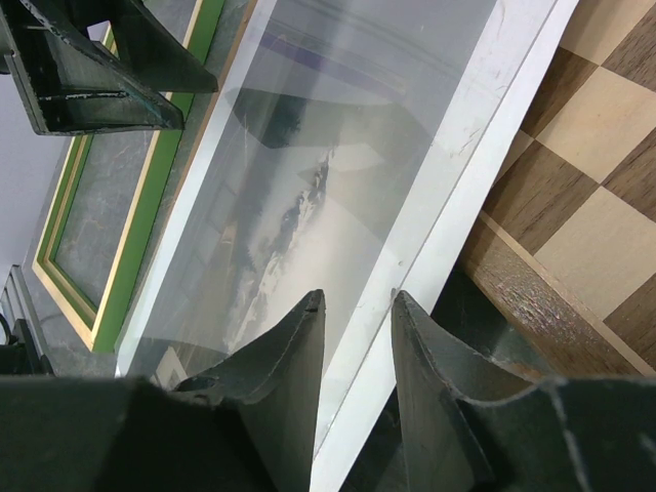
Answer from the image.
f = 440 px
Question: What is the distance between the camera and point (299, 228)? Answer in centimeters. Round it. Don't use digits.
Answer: Twenty-four centimetres.

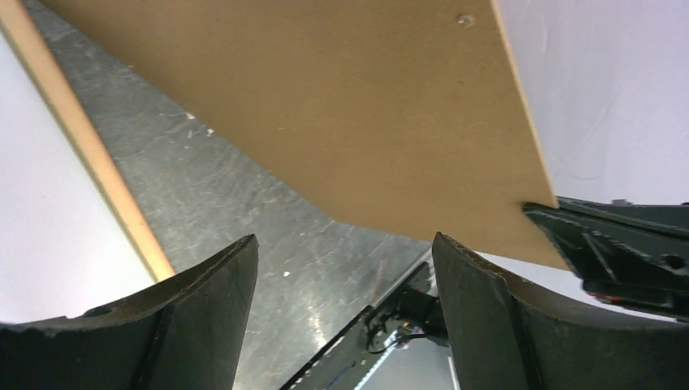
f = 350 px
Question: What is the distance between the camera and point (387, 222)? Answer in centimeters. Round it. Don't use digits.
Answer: Forty-one centimetres.

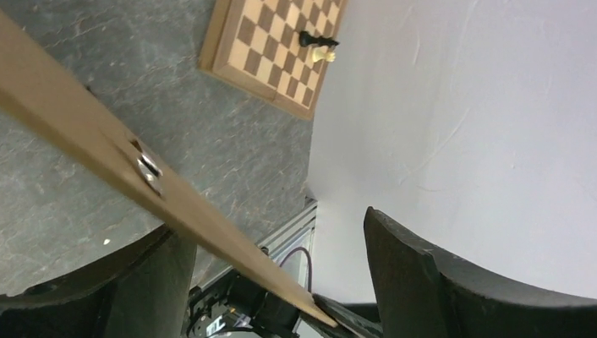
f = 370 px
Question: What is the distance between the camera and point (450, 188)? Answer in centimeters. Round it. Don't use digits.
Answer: Seventy-one centimetres.

